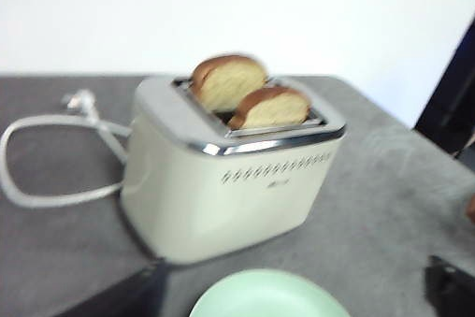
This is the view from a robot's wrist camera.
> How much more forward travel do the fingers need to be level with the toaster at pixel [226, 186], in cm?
30.2
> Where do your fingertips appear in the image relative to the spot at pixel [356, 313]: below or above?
above
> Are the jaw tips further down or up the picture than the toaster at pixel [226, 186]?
down
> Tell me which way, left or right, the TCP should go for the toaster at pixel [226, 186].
left
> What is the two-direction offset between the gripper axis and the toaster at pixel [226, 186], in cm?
7.5 to the left; 8.5 down
